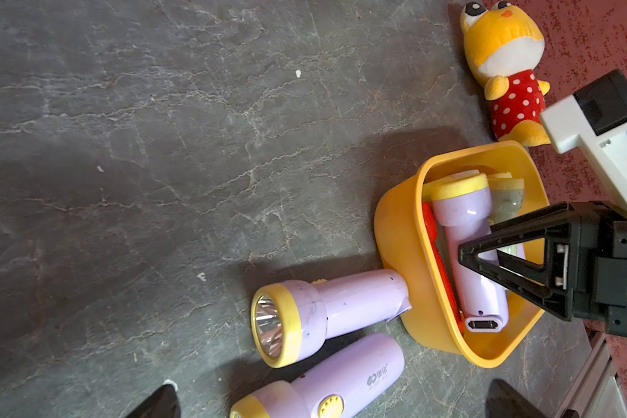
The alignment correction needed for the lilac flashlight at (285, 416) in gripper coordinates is 2.4cm to the left and 6.9cm down.
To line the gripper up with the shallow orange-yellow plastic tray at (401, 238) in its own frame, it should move 5.5cm to the right and 3.4cm down.
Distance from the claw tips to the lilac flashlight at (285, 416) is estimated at 8.3cm.
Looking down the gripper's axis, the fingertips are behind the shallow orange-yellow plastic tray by 15.2cm.
